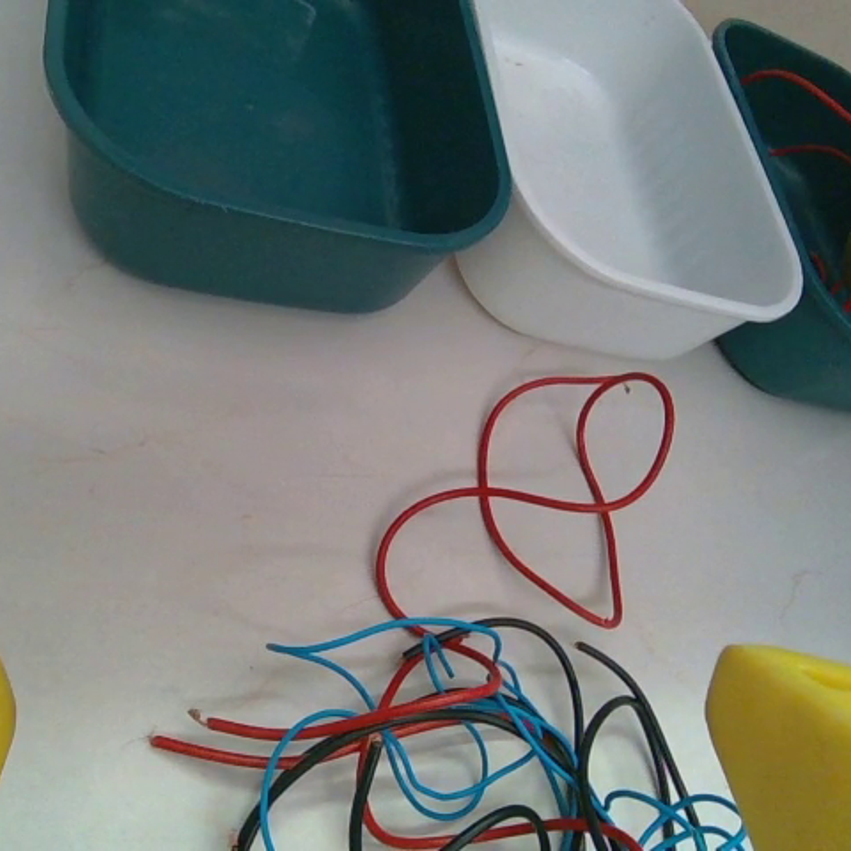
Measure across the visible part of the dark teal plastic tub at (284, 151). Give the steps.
Actual size ≈ 15.5 cm
Opposite edges: (70, 156), (504, 156)
Size in the image = 504 − 70 = 434 px
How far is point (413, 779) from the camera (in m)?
0.204
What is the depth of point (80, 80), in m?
0.260
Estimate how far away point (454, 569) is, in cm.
25.8
